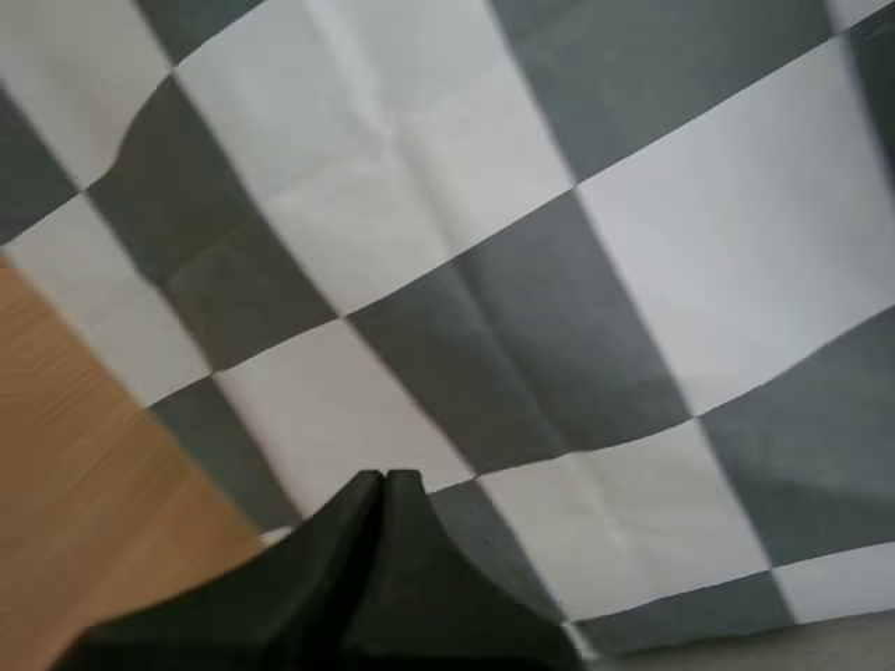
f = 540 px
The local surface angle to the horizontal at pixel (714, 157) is 72°.
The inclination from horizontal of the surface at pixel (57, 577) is 0°.
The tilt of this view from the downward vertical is 68°.
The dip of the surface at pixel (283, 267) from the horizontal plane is 81°.
